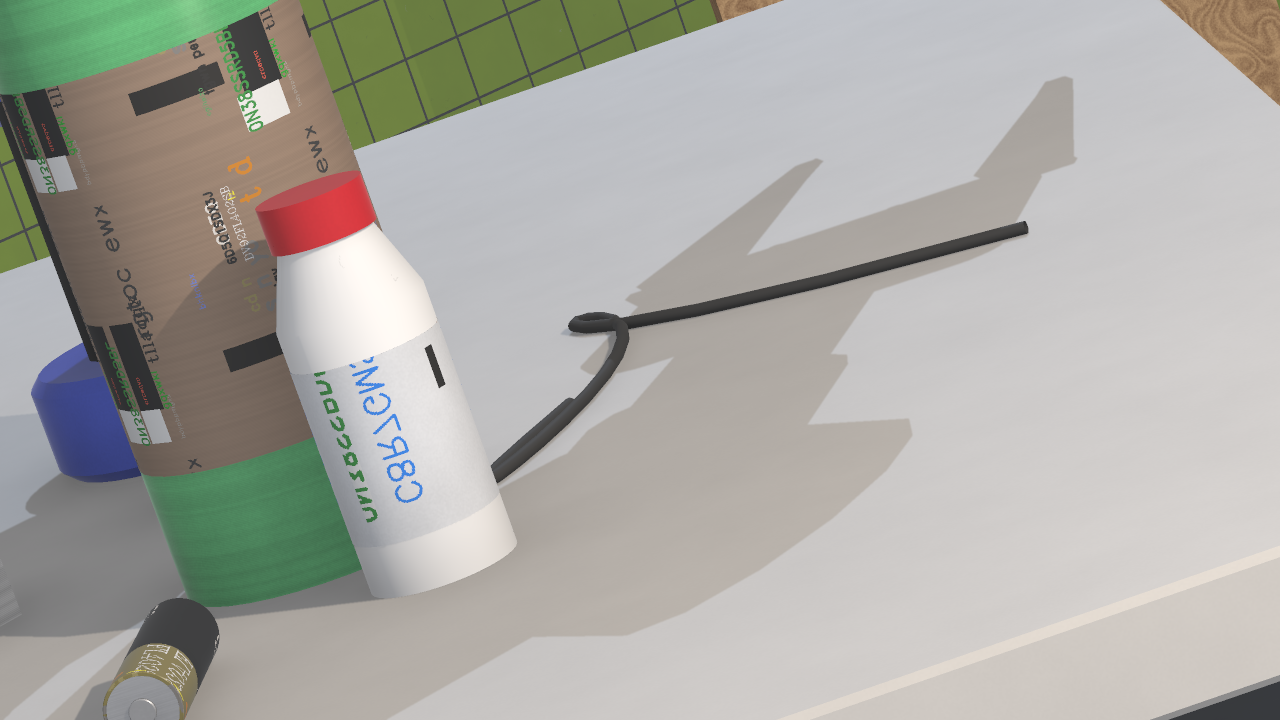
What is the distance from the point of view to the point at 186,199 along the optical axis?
1.446m

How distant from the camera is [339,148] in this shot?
1475mm

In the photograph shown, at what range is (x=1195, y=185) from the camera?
5.199 feet

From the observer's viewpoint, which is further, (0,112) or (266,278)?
(0,112)

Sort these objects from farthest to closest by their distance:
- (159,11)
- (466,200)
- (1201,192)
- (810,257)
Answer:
(466,200), (810,257), (1201,192), (159,11)

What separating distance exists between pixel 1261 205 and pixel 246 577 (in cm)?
31.3

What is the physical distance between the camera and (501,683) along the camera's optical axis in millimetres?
1300

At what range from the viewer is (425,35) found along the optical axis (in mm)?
4513

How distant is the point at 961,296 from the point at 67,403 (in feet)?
1.057

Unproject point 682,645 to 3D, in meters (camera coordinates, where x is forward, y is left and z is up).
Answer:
(1.277, -0.010, -0.069)

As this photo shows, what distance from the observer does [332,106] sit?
1479 mm

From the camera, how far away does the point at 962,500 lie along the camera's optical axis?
131.9 cm

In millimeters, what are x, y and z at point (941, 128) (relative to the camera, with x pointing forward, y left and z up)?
(1814, -104, 80)

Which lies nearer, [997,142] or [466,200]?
[997,142]

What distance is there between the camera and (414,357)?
141.0 centimetres

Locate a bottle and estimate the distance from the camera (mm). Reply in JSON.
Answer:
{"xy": [381, 393], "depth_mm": 1407}

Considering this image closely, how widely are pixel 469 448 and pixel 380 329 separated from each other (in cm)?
4.3

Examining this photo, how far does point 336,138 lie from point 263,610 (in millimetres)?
133
